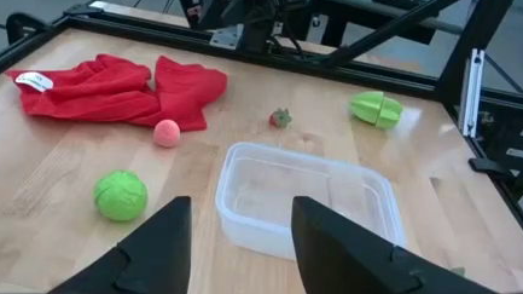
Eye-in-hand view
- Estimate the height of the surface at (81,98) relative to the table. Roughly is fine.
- It's 2 centimeters up.
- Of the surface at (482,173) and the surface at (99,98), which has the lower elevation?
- The surface at (482,173) is lower.
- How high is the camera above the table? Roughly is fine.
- The camera is at 30 centimeters.
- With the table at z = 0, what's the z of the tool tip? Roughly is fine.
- I'd estimate 22 centimeters.
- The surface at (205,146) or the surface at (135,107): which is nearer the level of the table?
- It's the surface at (205,146).
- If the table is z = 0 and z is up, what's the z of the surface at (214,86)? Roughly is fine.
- It's 2 centimeters up.
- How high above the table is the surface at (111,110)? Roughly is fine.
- Its height is 2 centimeters.
